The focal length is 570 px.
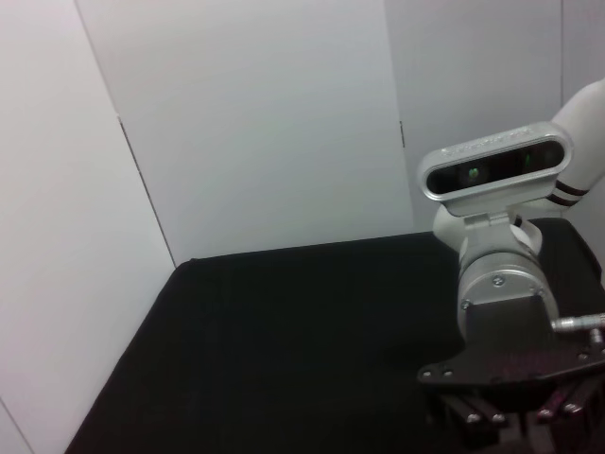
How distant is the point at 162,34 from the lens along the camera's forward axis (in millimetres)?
753

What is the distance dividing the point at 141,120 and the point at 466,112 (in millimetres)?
443

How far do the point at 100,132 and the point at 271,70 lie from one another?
0.788 ft

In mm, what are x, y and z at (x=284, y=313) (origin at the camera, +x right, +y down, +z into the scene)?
(-15, 108, 736)

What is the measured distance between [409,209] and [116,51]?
1.502ft

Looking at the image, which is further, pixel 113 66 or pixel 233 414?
pixel 113 66

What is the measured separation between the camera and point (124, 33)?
2.477 ft

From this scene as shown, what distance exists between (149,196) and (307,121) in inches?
10.46

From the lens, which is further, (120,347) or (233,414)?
(120,347)

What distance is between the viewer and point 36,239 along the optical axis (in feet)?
2.032

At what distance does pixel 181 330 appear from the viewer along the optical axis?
2.486 feet

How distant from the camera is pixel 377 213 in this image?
2.777 ft

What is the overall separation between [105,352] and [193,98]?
35.2cm

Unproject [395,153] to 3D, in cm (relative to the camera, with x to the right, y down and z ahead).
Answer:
(13.9, -10.6, 80.2)

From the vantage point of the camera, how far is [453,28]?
718 mm

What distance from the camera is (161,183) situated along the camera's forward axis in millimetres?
853

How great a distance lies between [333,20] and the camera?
728 mm

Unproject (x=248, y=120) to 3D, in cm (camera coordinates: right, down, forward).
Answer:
(-6.6, -15.1, 79.7)

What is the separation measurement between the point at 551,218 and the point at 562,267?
0.119m

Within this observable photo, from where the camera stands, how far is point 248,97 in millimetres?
783

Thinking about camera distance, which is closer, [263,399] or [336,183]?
[263,399]
